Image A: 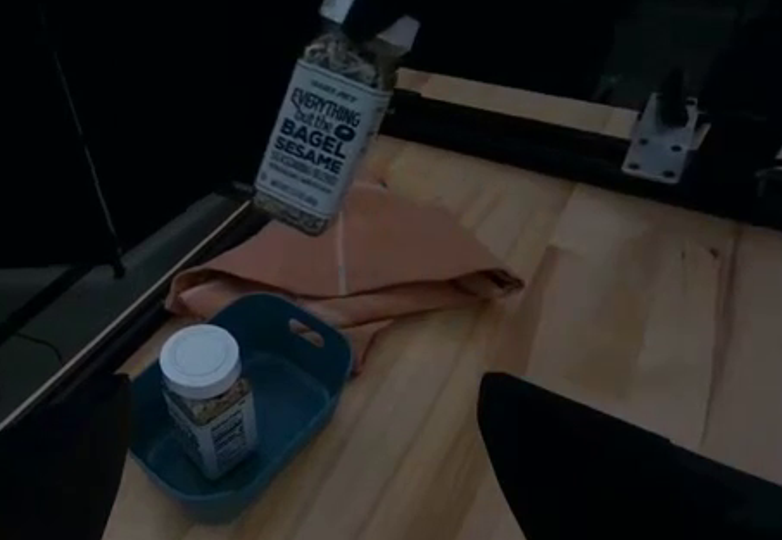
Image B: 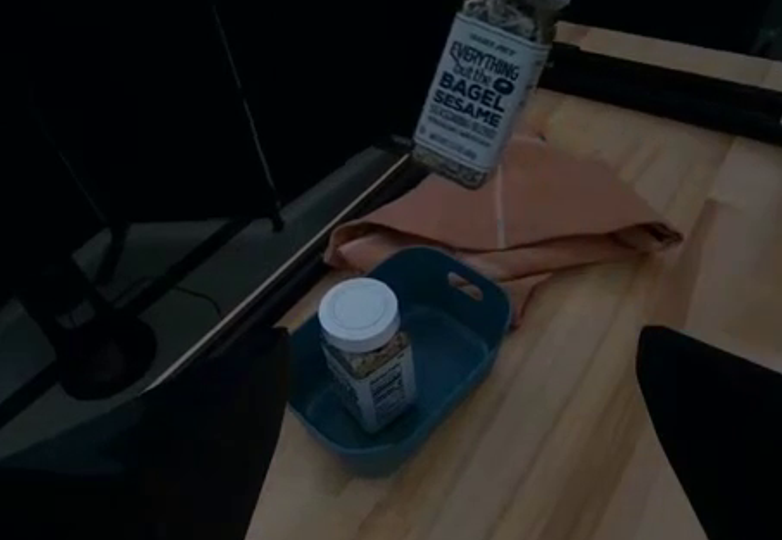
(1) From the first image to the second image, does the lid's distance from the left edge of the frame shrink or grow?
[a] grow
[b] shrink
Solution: a
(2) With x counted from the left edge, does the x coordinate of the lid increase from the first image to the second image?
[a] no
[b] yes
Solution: b
